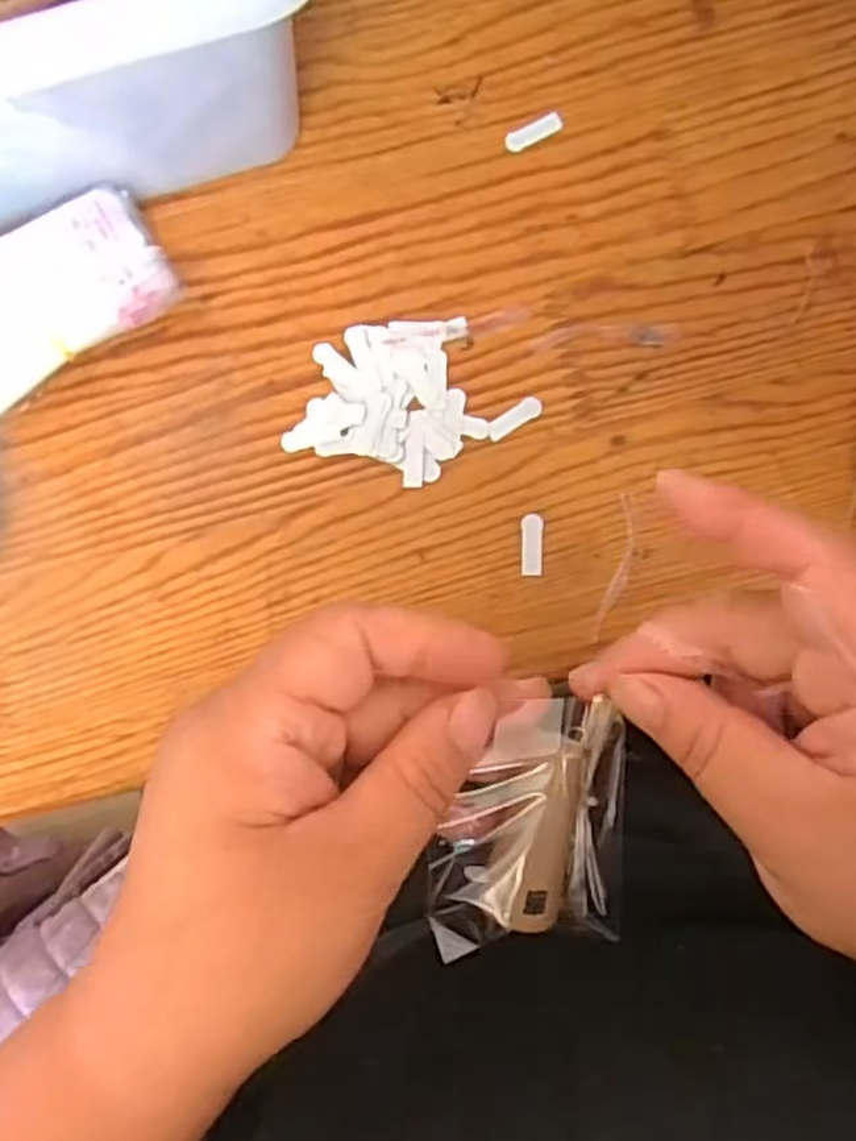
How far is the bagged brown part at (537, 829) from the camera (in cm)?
23.6
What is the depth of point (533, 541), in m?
0.320
